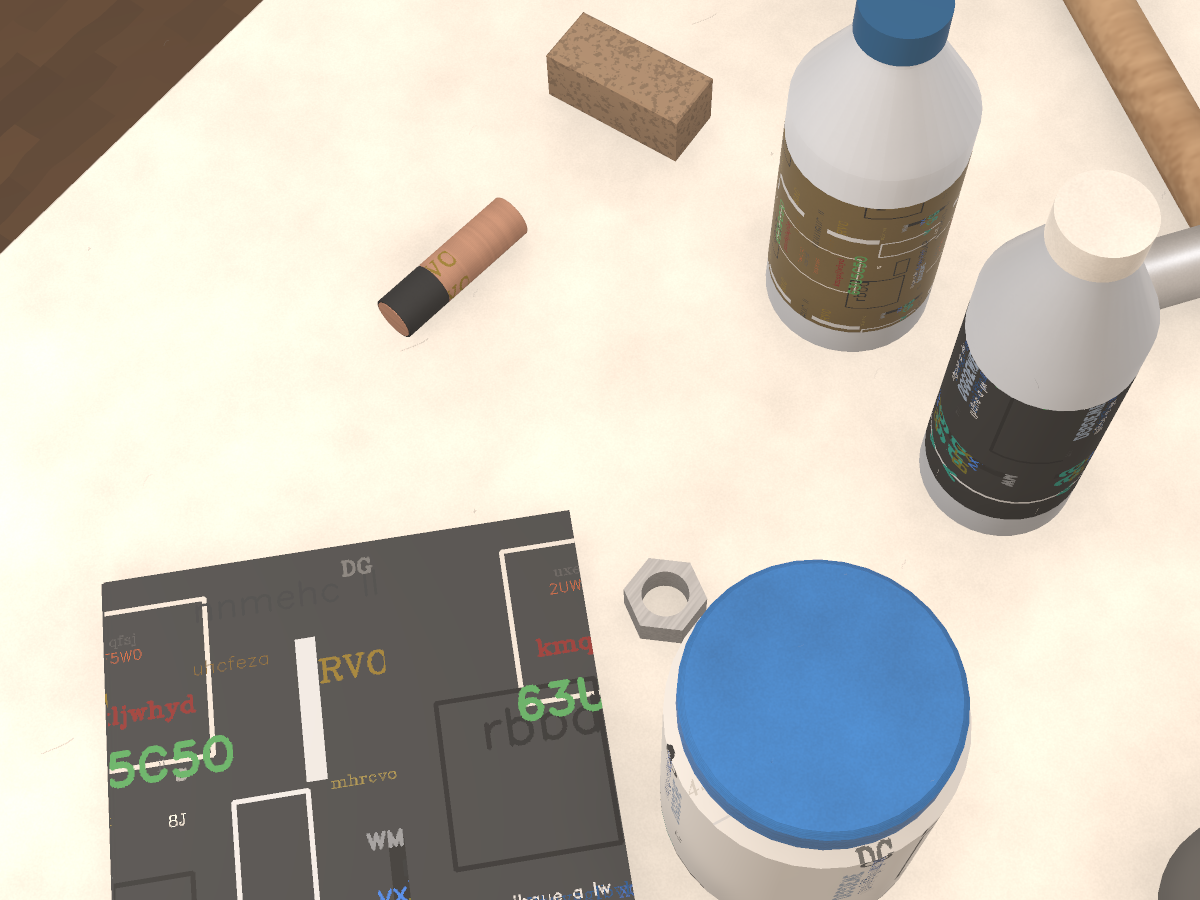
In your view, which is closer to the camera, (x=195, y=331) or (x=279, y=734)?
(x=279, y=734)

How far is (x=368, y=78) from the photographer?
71.2 cm

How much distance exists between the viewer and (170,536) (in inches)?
24.43

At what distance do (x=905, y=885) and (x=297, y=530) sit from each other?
0.819ft

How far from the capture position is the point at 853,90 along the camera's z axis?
536mm

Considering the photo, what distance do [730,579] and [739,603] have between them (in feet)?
0.406

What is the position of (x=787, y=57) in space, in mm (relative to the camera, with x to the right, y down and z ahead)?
(79, -166, 712)

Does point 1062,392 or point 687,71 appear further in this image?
point 687,71

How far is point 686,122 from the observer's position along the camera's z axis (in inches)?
26.58

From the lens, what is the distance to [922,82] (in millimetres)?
531

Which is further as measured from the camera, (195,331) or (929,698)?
(195,331)

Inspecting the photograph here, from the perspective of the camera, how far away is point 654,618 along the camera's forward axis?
0.588 m

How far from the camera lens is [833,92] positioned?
542mm

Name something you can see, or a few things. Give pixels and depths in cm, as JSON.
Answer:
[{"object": "jar", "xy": [811, 734], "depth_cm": 46.8}, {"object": "bottle", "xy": [870, 175], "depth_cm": 54.7}]

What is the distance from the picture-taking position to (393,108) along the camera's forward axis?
0.705 m

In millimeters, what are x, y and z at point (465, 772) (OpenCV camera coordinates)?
(-45, 108, 565)

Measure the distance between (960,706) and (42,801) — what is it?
31.5 cm

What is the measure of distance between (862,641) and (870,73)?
18.1 cm
